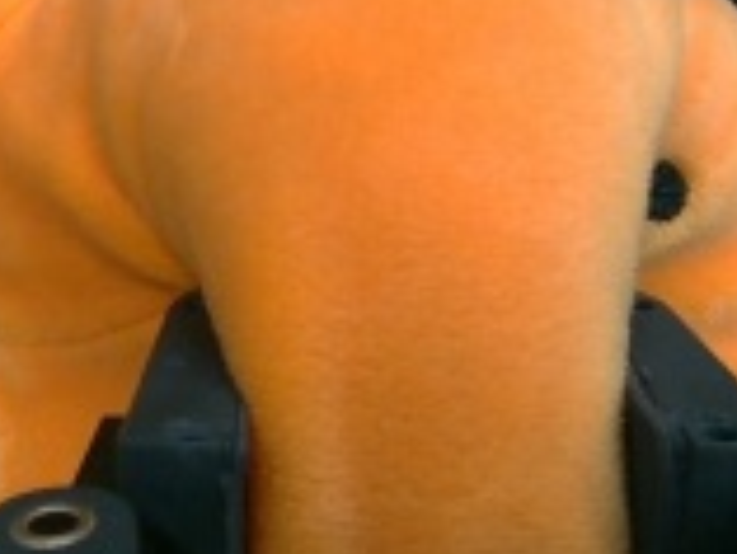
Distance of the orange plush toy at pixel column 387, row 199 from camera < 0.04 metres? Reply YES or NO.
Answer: NO
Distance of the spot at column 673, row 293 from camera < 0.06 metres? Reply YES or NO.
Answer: NO
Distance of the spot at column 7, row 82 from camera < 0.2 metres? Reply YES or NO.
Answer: YES
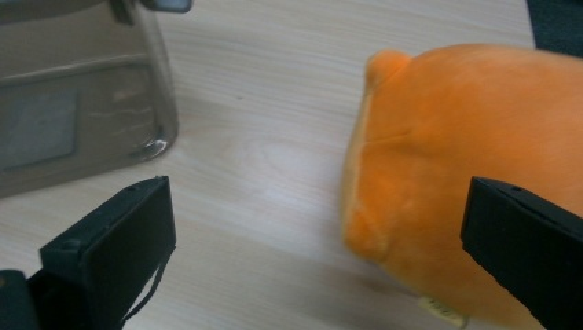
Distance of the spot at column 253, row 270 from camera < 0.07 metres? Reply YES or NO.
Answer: NO
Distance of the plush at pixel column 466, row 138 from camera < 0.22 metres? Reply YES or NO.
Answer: YES
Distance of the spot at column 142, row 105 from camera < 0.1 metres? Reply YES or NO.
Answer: NO
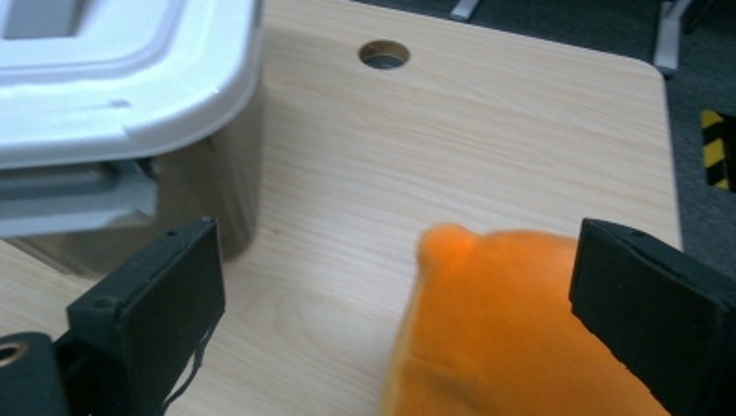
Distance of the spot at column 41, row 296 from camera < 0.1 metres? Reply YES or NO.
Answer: NO
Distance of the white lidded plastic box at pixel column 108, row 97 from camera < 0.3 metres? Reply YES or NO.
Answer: YES
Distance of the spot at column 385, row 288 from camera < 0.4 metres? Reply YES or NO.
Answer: YES
